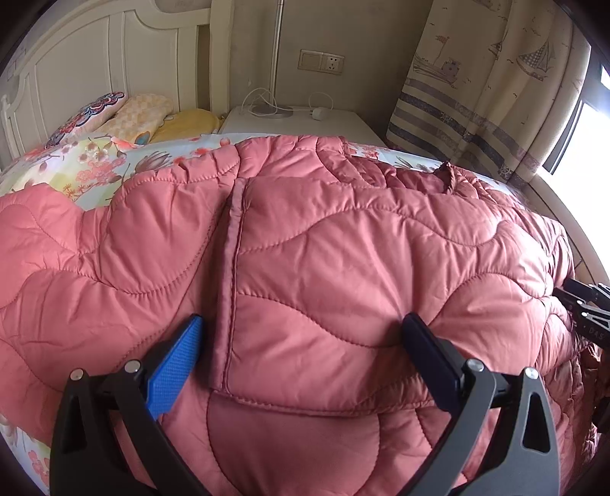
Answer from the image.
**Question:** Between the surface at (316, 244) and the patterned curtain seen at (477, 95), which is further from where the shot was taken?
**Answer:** the patterned curtain seen at (477, 95)

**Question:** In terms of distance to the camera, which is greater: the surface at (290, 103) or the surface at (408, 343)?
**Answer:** the surface at (290, 103)

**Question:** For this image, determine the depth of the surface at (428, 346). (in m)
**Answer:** roughly 0.08 meters

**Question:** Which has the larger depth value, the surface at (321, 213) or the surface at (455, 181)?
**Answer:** the surface at (455, 181)

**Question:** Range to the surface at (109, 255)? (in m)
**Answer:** roughly 0.10 meters

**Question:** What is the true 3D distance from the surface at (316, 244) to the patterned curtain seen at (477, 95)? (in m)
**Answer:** roughly 0.69 meters

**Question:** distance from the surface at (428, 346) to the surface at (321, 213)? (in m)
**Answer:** roughly 0.09 meters

